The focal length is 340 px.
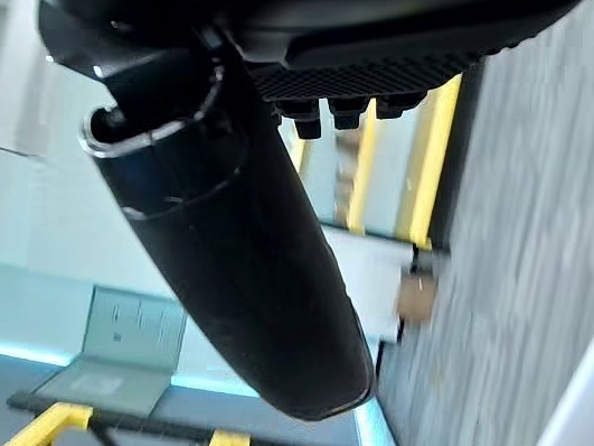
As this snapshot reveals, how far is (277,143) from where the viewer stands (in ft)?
0.238

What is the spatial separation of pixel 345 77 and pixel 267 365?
0.251 feet

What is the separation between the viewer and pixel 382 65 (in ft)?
0.228

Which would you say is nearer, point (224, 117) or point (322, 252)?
point (224, 117)

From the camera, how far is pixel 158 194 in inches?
2.42

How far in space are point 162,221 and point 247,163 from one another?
0.019 m

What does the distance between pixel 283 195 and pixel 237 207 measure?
0.012m

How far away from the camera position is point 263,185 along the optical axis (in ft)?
0.222

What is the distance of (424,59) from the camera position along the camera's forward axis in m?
0.068

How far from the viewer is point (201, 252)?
70mm

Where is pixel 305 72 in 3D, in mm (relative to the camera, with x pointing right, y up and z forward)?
(2, 31, 69)

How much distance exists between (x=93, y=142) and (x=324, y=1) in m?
0.045

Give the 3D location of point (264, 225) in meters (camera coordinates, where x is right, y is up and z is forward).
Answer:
(-0.007, 0.000, 0.070)

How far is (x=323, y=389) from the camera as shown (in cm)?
9.6

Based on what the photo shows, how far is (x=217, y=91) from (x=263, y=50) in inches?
0.45

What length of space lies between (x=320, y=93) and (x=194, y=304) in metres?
0.063

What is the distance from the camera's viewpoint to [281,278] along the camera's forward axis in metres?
0.078

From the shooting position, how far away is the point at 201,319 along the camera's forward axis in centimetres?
8.6

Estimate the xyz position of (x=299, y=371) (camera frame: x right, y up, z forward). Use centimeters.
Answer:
(0.1, -4.0, 9.3)

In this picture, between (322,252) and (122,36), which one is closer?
(122,36)
